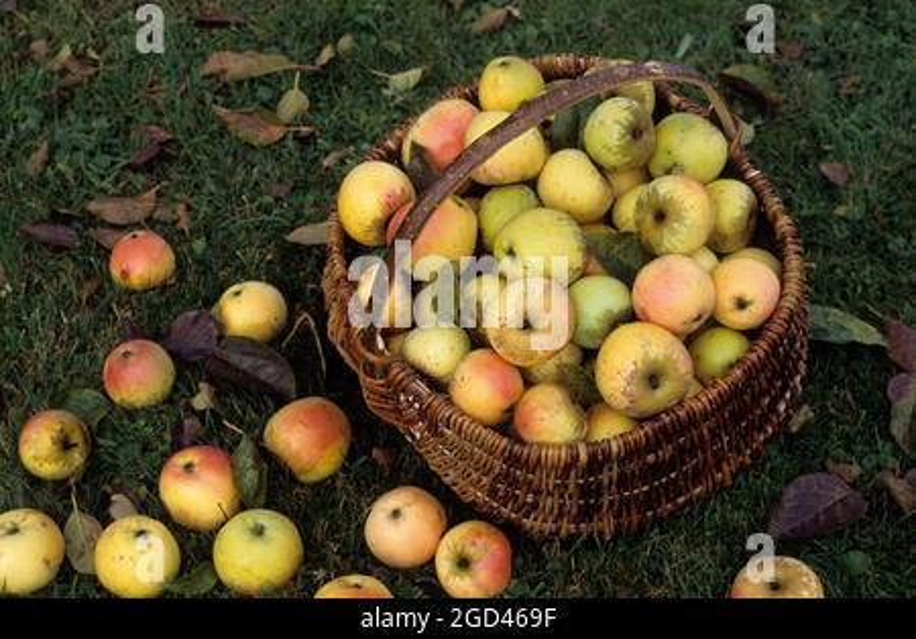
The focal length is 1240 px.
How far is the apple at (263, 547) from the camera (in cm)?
263.5
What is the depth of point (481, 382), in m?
2.584
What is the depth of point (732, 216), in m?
2.863
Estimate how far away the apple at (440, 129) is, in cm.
303.3
